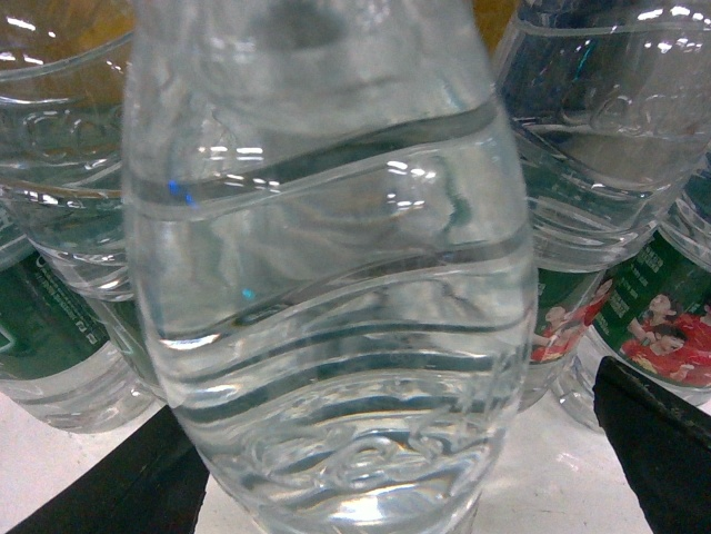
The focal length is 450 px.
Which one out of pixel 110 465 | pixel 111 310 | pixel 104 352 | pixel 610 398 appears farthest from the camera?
pixel 104 352

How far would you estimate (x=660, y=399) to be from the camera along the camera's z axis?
0.082 metres

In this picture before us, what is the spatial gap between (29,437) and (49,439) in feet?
0.034

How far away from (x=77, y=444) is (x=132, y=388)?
0.148 ft

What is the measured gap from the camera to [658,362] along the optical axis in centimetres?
16.2

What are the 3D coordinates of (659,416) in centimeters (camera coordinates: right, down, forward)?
(5.3, 2.5, 7.9)

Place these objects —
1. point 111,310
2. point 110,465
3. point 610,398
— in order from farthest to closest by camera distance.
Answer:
point 111,310 > point 610,398 > point 110,465

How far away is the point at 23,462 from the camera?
0.209 meters

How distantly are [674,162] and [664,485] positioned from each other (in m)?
0.075

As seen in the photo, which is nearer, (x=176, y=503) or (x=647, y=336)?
(x=176, y=503)

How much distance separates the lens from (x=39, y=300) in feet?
0.487

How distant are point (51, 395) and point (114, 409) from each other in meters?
0.031

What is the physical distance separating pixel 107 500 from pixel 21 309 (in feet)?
0.373

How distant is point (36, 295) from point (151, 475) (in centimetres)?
10.9

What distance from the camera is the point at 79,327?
0.165m

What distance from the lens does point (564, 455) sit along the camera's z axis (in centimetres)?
21.1

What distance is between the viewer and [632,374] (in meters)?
0.091

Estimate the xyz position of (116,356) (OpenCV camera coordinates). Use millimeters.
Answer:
(-105, 33, 186)

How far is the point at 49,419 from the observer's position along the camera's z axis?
0.203 m

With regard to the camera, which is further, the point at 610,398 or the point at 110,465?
the point at 610,398

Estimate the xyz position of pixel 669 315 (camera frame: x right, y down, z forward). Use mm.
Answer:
(103, 13, 149)

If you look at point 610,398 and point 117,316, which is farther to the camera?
point 117,316

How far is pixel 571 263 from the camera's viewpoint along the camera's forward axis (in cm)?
12.9
